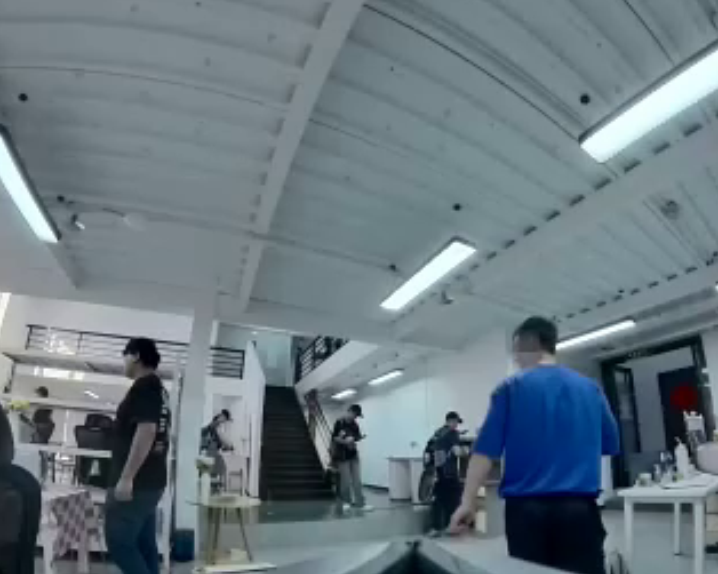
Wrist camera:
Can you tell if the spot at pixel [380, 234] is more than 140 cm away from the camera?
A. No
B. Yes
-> B.
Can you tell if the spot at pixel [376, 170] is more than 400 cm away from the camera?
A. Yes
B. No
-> B.
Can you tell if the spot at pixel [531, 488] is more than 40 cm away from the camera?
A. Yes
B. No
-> A.
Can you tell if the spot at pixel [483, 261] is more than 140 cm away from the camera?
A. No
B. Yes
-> B.
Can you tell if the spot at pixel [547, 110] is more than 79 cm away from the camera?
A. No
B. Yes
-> B.
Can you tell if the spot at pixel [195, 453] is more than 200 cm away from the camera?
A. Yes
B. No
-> A.
